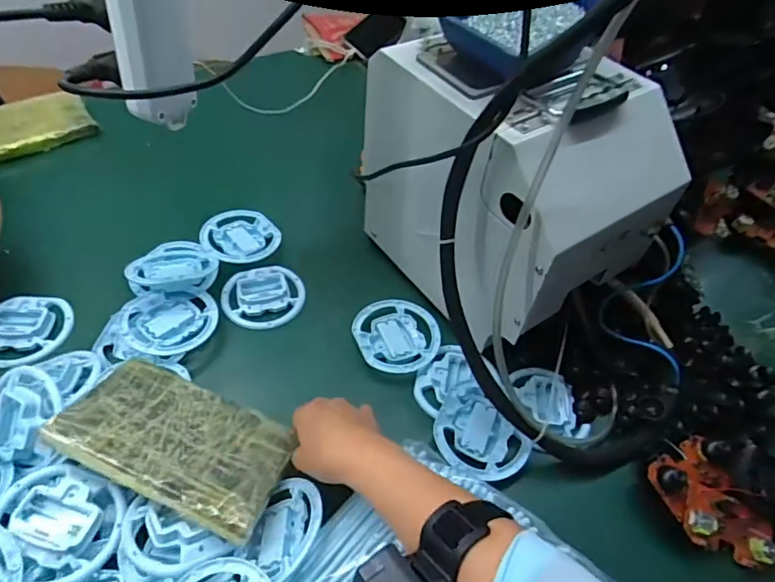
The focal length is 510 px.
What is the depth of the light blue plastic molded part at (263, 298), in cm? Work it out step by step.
Endpoints: (220, 297), (306, 297)
Actual size ≈ 11.0 cm
Size in pixels = 306 - 220 = 86 px
Distance = focal length × actual size / size in pixels = 510 × 11.0 / 86 = 65.2 cm
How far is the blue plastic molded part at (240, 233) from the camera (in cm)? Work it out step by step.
Endpoints: (199, 236), (281, 236)
Actual size ≈ 11.5 cm
Size in pixels = 281 - 199 = 82 px
Distance = focal length × actual size / size in pixels = 510 × 11.5 / 82 = 71.5 cm
